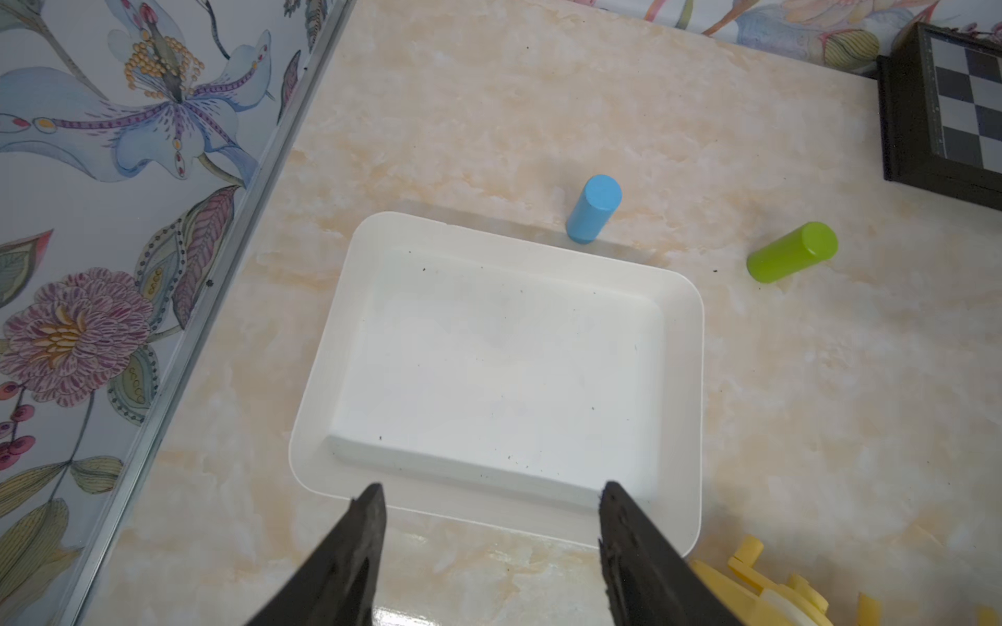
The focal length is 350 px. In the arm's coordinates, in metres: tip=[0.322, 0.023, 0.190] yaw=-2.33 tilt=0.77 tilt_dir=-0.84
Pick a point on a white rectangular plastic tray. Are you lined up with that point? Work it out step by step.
White rectangular plastic tray: at (506, 383)
Where the gripper would land if lowered vertically: (480, 449)
Offset right in the picture ≈ 0.020 m
Offset up in the picture ≈ 0.045 m
Picture right, in the arm's axes = (cos(yaw), sin(yaw)) = (cos(-2.33), sin(-2.33)) = (-0.688, -0.725)
Picture up, in the arm's axes = (-sin(yaw), cos(yaw)) = (0.725, -0.688)
Move = offset right × picture right + offset up × picture up = 0.020 × (-0.688, -0.725) + 0.045 × (0.725, -0.688) = (0.019, -0.045) m
Goal = tip + move = (0.322, 0.023) + (0.019, -0.045) = (0.341, -0.022) m
Length of the move = √(0.019² + (-0.045)²) = 0.049 m
Lined up (within 0.02 m)? 0.049 ≥ 0.02, so no
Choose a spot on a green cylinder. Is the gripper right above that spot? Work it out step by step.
Green cylinder: at (809, 246)
Where the gripper would land if lowered vertically: (480, 449)
Offset right in the picture ≈ 0.250 m
Offset up in the picture ≈ 0.136 m
Picture right, in the arm's axes = (cos(yaw), sin(yaw)) = (cos(-2.33), sin(-2.33)) = (-0.688, -0.725)
Picture up, in the arm's axes = (-sin(yaw), cos(yaw)) = (0.725, -0.688)
Move = offset right × picture right + offset up × picture up = 0.250 × (-0.688, -0.725) + 0.136 × (0.725, -0.688) = (-0.073, -0.275) m
Goal = tip + move = (0.322, 0.023) + (-0.073, -0.275) = (0.249, -0.252) m
Length of the move = √((-0.073)² + (-0.275)²) = 0.285 m
Lined up (within 0.02 m)? 0.285 ≥ 0.02, so no
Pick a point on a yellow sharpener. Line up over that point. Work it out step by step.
Yellow sharpener: at (767, 605)
Where the gripper would land if lowered vertically: (480, 449)
Offset right in the picture ≈ 0.163 m
Offset up in the picture ≈ -0.077 m
Picture right, in the arm's axes = (cos(yaw), sin(yaw)) = (cos(-2.33), sin(-2.33)) = (-0.688, -0.725)
Picture up, in the arm's axes = (-sin(yaw), cos(yaw)) = (0.725, -0.688)
Move = offset right × picture right + offset up × picture up = 0.163 × (-0.688, -0.725) + (-0.077) × (0.725, -0.688) = (-0.168, -0.065) m
Goal = tip + move = (0.322, 0.023) + (-0.168, -0.065) = (0.154, -0.042) m
Length of the move = √((-0.168)² + (-0.065)²) = 0.180 m
Already lined up (within 0.02 m)? 0.180 ≥ 0.02, so no
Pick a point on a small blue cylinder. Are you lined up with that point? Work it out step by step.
Small blue cylinder: at (600, 199)
Where the gripper would land if lowered vertically: (480, 449)
Offset right in the picture ≈ 0.089 m
Offset up in the picture ≈ 0.170 m
Picture right, in the arm's axes = (cos(yaw), sin(yaw)) = (cos(-2.33), sin(-2.33)) = (-0.688, -0.725)
Picture up, in the arm's axes = (-sin(yaw), cos(yaw)) = (0.725, -0.688)
Move = offset right × picture right + offset up × picture up = 0.089 × (-0.688, -0.725) + 0.170 × (0.725, -0.688) = (0.062, -0.181) m
Goal = tip + move = (0.322, 0.023) + (0.062, -0.181) = (0.384, -0.158) m
Length of the move = √(0.062² + (-0.181)²) = 0.191 m
Lined up (within 0.02 m)? 0.191 ≥ 0.02, so no
